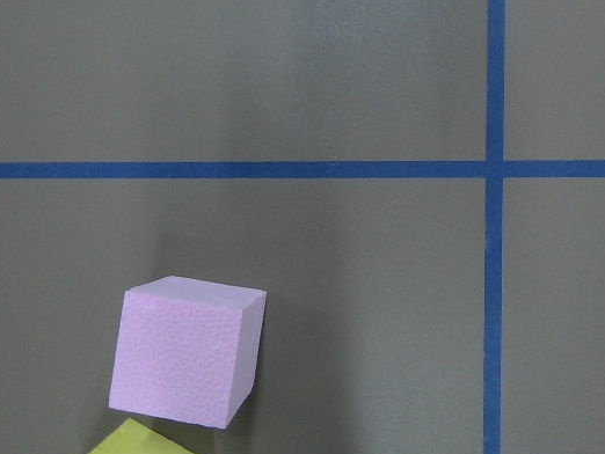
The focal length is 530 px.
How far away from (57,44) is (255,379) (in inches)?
9.55

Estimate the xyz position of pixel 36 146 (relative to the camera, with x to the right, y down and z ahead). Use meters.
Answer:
(-0.167, -0.051, 0.343)

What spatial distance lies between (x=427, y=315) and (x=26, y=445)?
0.27 m

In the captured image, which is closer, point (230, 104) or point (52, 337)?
point (230, 104)

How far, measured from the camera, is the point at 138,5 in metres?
0.33

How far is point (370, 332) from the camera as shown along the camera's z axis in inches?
12.75

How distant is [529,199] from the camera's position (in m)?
0.31

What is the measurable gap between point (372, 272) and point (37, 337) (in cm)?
21.6

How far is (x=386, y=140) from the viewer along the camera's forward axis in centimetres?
31.7

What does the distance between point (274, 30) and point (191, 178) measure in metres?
0.10

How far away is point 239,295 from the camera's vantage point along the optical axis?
304mm

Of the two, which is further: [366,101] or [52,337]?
[52,337]

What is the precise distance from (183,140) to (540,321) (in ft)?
0.79

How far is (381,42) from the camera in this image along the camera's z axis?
0.31m

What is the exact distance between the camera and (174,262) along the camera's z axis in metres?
0.34

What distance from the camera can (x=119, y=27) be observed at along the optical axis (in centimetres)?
33.2

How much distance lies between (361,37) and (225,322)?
0.598 ft

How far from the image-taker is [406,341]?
0.32 metres

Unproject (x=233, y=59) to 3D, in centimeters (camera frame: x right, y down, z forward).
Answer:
(-4.2, -10.2, 32.5)

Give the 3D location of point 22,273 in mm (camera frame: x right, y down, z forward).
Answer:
(-177, 30, 348)

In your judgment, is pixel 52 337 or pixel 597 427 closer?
pixel 597 427
